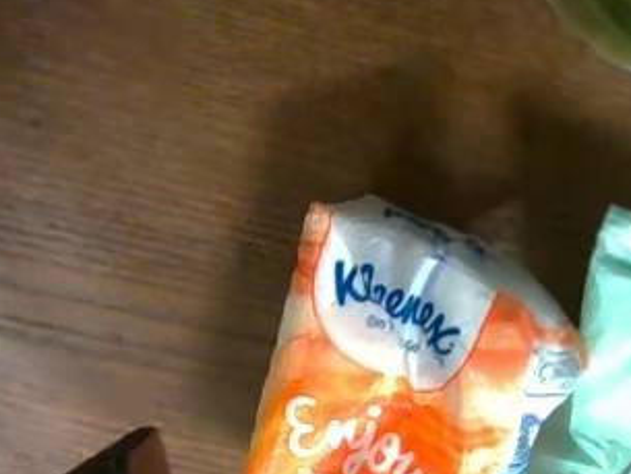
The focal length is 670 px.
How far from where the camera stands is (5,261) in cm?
16.5

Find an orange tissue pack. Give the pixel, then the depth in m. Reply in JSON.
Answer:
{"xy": [396, 402], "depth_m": 0.127}

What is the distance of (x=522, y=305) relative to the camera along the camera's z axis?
0.116 metres

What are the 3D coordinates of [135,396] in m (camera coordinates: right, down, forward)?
(-0.041, 0.037, 0.168)

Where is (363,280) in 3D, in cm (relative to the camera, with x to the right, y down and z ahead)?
(0.9, 0.8, 12.3)

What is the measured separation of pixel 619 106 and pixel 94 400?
13.7 cm

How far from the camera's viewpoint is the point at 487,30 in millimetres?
136

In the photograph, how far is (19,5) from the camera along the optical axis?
151 millimetres

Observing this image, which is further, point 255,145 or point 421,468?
point 255,145

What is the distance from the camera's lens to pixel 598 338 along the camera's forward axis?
0.118m

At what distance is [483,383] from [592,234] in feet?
0.155

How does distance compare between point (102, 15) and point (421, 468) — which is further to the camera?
point (102, 15)

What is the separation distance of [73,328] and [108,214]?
0.028 metres

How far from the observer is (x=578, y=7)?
0.111 meters

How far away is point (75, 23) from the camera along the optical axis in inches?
5.90

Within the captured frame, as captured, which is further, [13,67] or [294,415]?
[13,67]

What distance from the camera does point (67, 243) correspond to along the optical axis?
6.36 inches

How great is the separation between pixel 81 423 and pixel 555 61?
0.449 ft
